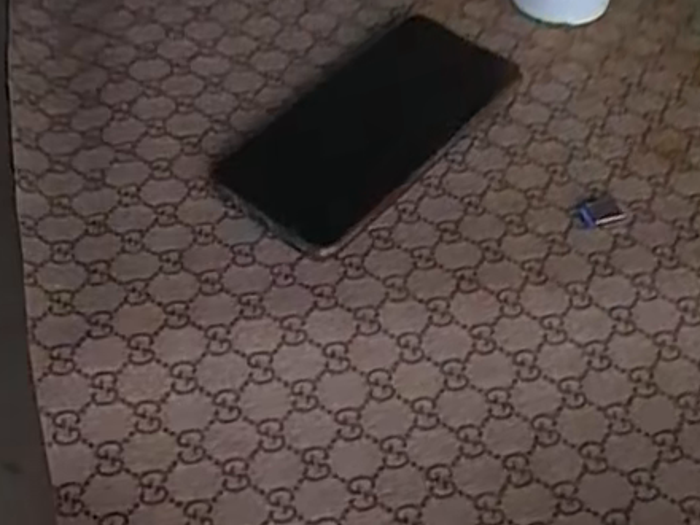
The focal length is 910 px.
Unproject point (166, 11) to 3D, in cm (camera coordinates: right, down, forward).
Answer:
(-11.6, -15.8, 57.2)

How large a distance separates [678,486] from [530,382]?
72mm

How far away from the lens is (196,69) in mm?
525

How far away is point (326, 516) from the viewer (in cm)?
36.5

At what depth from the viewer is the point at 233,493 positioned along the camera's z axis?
1.204 ft

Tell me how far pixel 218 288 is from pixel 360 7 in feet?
0.792

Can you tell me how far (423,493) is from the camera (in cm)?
37.2

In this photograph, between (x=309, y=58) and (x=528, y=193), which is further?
(x=309, y=58)

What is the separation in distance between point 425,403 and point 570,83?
215 millimetres

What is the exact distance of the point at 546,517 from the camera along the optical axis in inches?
14.44

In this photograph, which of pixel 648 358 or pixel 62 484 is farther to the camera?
pixel 648 358

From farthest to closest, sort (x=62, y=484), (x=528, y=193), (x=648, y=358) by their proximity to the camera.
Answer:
(x=528, y=193) → (x=648, y=358) → (x=62, y=484)

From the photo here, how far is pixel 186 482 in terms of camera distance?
1.207 feet

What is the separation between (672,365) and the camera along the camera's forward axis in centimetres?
40.3

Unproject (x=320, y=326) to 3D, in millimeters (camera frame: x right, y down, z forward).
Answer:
(-13, 29, 404)

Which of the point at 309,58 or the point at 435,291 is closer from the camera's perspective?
the point at 435,291

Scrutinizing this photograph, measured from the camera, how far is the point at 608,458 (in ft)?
1.251

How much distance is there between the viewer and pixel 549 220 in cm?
44.4

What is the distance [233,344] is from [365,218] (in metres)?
0.091

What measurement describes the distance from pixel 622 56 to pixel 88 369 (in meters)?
0.338

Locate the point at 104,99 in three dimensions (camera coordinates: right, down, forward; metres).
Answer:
(-0.140, -0.093, 0.514)

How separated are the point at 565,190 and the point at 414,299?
0.342 ft

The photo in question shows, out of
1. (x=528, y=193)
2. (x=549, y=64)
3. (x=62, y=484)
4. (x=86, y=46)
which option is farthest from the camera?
(x=86, y=46)
